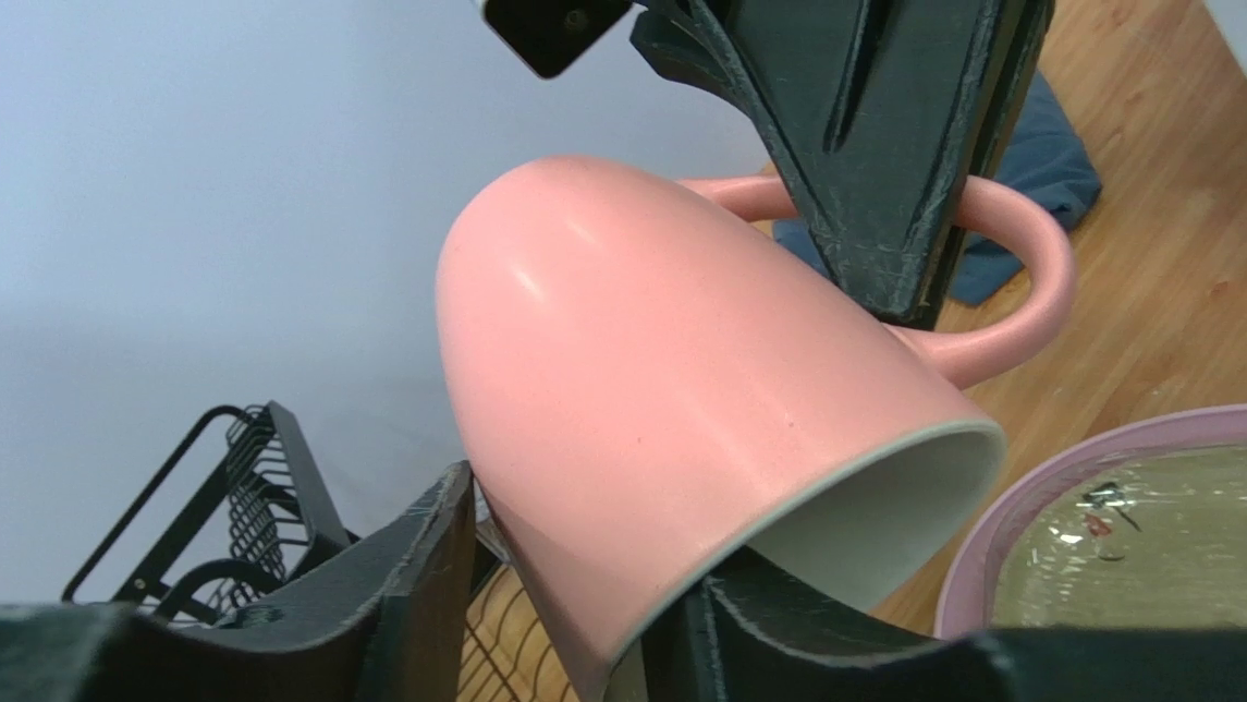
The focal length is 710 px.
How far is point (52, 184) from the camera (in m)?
0.51
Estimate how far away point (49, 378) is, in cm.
53.0
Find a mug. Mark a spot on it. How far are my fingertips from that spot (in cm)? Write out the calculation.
Where the fingertips would meet: at (556, 489), depth ≈ 14.9 cm
Mug: at (703, 415), depth ≈ 9.8 cm
Forward = object depth − fingertip depth = 9.8 − 14.9 = -5.1 cm
Right of the fingertips ≈ 2.1 cm
Down from the fingertips ≈ -1.7 cm
Distance = √(forward² + right² + down²) = √((-5.1)² + 2.1² + (-1.7)²) = 5.8 cm
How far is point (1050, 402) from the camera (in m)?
0.36
